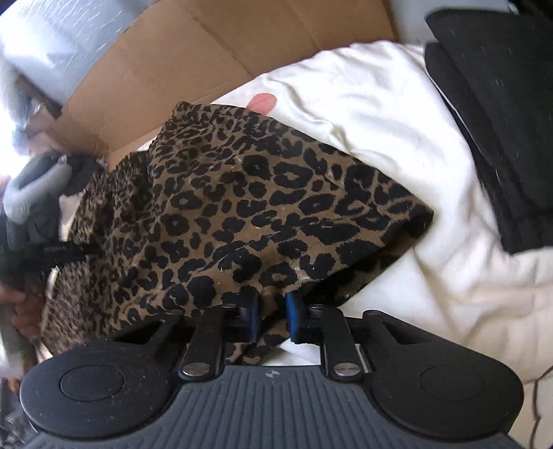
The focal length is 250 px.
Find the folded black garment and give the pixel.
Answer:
[500, 103]

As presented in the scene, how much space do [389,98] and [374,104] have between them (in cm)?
1.5

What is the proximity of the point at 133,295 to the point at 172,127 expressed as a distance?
0.842 feet

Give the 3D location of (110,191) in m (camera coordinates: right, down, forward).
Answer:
(-0.285, -0.074, 0.371)

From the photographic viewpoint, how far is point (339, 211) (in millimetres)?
170

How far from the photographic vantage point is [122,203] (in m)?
0.32

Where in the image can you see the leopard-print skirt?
(259,206)

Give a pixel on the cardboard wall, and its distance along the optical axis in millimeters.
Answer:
[207,52], 303 millimeters

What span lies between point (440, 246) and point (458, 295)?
0.03 meters

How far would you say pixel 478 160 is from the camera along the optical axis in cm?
12.7

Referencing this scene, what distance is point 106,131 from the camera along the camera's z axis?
0.54 metres

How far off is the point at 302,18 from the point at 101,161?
0.65m

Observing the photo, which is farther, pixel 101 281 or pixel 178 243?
pixel 101 281

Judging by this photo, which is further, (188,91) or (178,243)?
(188,91)

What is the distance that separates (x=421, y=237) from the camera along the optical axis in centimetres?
13.9

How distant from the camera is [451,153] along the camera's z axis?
0.14m

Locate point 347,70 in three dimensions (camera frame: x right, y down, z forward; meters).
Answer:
(0.079, -0.175, 0.222)

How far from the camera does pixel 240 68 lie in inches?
12.91

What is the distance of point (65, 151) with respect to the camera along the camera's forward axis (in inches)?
23.04

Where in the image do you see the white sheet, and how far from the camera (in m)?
(380, 114), 0.186 m

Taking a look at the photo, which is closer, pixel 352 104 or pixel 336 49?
pixel 352 104
